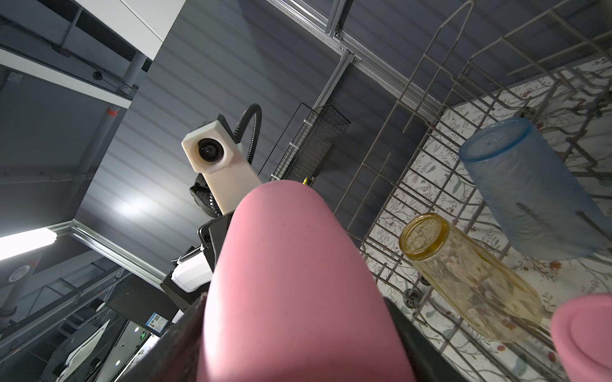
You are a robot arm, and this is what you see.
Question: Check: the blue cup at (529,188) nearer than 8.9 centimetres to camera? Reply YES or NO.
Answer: NO

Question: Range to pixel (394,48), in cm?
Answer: 65.8 centimetres

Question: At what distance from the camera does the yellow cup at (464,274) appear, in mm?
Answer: 231 millimetres

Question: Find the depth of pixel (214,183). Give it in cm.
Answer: 18.9 centimetres

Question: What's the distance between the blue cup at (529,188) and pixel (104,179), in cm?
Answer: 107.0 centimetres

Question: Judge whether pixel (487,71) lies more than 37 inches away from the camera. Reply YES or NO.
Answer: NO

